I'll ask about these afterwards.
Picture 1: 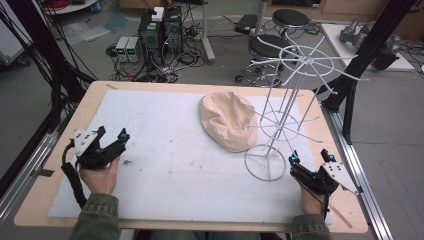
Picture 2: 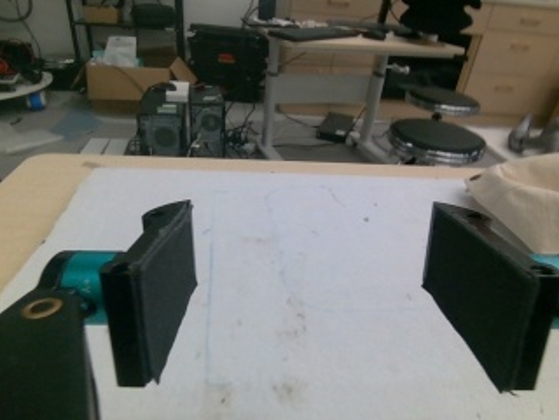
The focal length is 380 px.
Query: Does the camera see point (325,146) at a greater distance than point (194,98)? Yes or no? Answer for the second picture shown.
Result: yes
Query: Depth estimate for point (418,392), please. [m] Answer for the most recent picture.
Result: 0.21 meters
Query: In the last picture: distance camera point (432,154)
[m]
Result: 1.20 meters
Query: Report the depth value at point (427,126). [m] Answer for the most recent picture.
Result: 1.36 meters
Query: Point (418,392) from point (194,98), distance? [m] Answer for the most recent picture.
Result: 1.64 meters
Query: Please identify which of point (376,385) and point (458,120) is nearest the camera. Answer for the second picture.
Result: point (376,385)
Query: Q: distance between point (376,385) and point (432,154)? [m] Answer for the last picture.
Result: 1.11 meters
